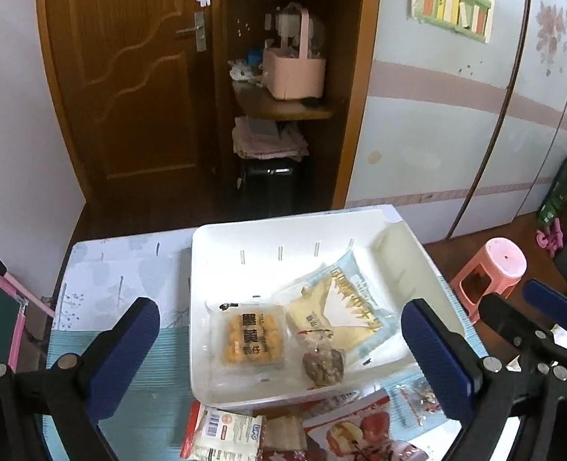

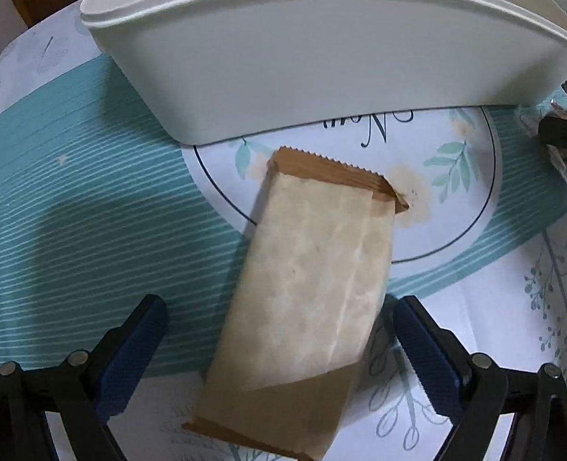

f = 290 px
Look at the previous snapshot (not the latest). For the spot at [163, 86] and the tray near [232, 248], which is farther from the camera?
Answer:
Of the spot at [163, 86] and the tray near [232, 248], the one farther from the camera is the spot at [163, 86].
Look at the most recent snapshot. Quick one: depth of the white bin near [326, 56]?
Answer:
In camera coordinates, the white bin near [326, 56] has a depth of 0.097 m.
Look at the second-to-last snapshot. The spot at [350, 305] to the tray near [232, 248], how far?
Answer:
Between the spot at [350, 305] and the tray near [232, 248], the distance is 0.192 m.
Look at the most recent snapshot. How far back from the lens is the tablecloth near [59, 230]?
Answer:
The tablecloth near [59, 230] lies at roughly 0.125 m from the camera.
